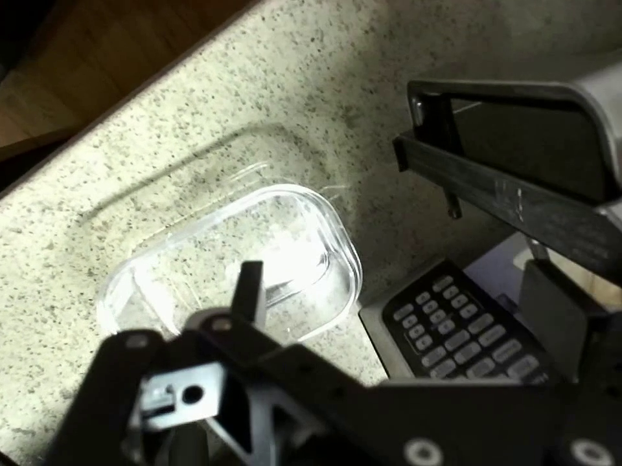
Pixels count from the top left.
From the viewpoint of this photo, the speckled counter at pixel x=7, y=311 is 0.406 m away.
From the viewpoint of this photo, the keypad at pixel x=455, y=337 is 0.315 m away.
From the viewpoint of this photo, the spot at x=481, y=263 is 0.423 m away.
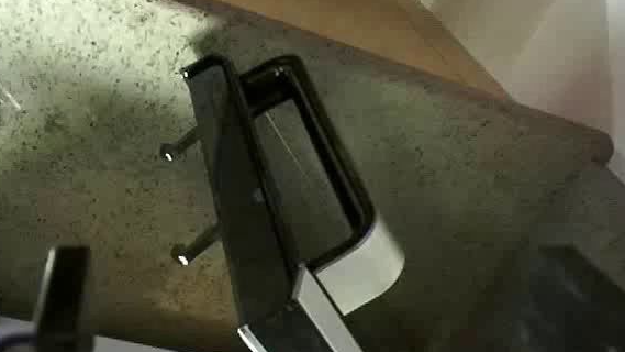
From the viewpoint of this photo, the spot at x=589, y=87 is 0.738 m away.
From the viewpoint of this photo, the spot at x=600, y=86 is 0.728 m away.
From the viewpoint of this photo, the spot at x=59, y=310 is 0.123 m away.
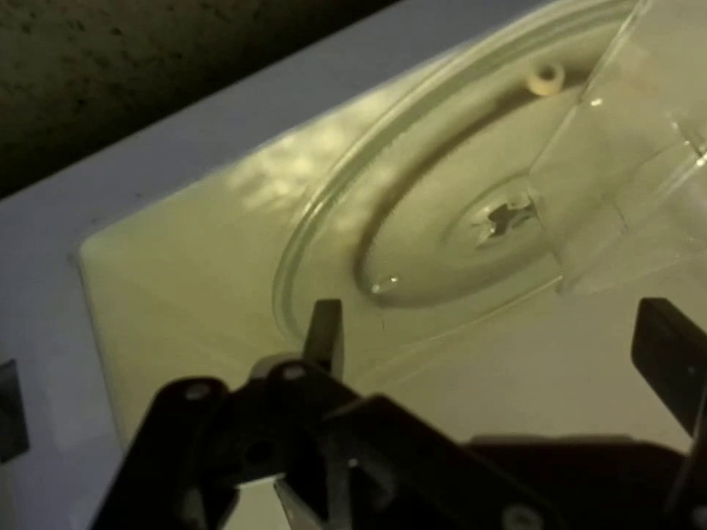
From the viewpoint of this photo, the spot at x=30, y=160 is 0.205 m away.
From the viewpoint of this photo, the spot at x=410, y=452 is 0.083 m away.
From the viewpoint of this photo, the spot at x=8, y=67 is 0.175 m away.
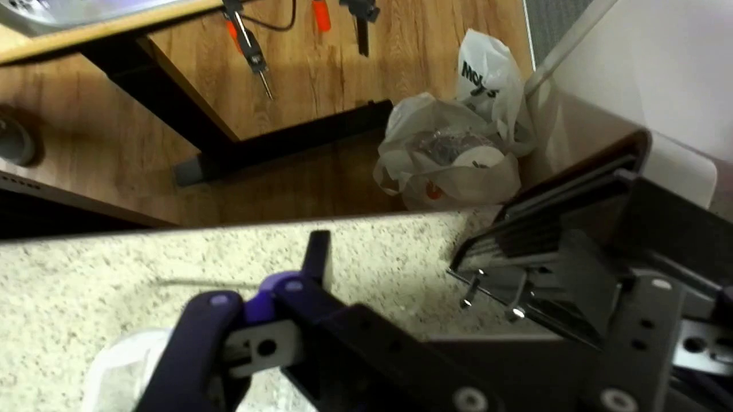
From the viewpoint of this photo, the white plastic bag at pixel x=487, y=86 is 1.017 m away.
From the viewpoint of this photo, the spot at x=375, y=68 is 1.370 m away.
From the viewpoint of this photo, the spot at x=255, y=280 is 0.409 m away.
